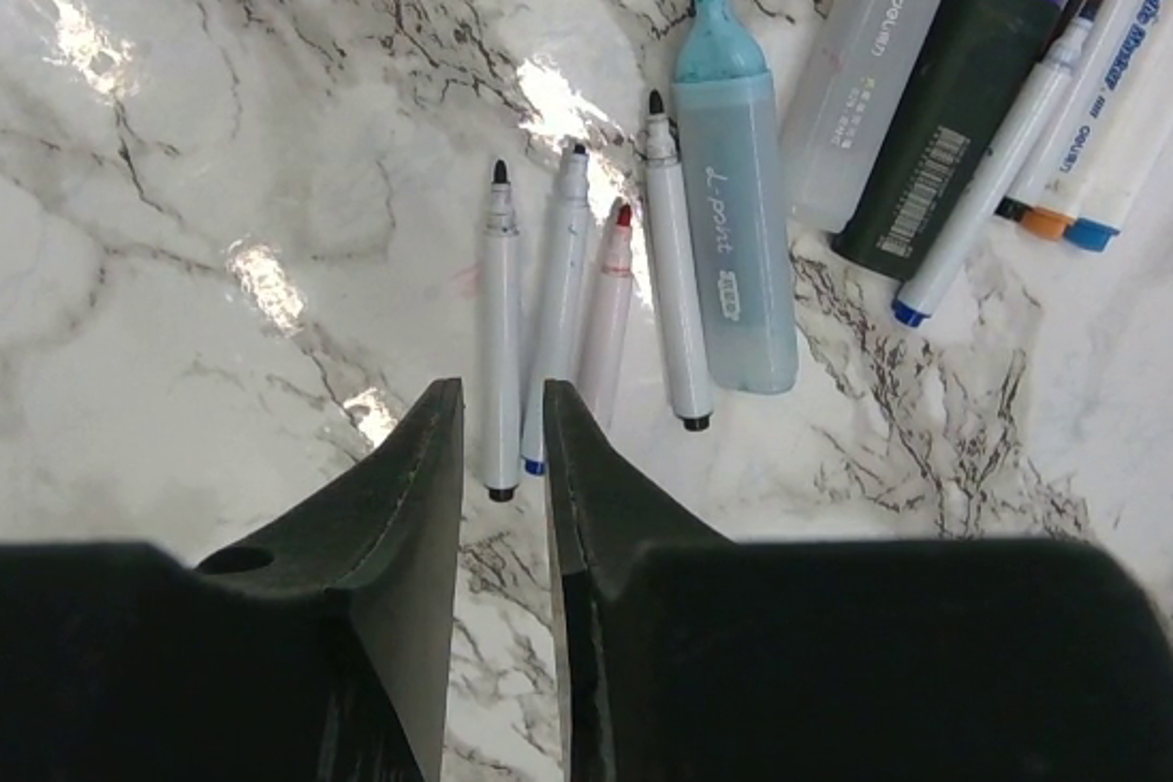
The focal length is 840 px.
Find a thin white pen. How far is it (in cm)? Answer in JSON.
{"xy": [501, 306], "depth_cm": 21.1}
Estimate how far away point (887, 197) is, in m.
0.205
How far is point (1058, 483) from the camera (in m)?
0.254
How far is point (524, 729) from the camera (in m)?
0.252
